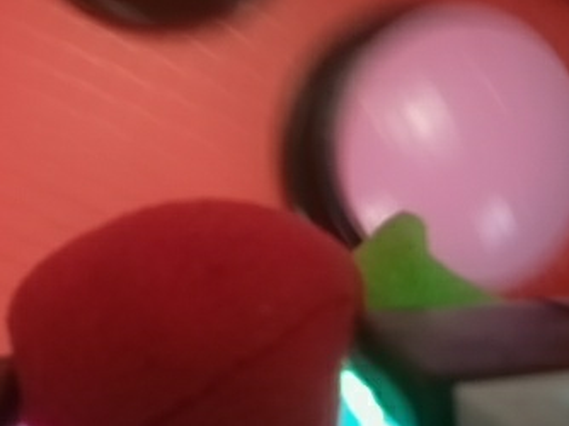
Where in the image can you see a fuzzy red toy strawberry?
(184, 375)

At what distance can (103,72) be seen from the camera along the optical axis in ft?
0.531

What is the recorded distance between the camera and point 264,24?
0.173 metres

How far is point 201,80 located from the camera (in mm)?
169

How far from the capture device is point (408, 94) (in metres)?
0.147

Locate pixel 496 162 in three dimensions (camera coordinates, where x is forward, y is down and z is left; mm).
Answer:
(154, -13, -55)

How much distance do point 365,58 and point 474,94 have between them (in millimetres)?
30

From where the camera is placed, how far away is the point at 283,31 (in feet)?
0.572

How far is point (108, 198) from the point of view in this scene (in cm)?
16.5

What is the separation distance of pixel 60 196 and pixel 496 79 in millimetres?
125

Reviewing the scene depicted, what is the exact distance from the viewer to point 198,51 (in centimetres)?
16.8

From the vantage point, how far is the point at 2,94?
15.5cm

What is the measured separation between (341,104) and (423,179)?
0.029 m

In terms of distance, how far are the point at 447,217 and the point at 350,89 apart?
0.137 feet

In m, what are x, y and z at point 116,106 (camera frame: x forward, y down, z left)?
(0.164, -0.032, 0.050)
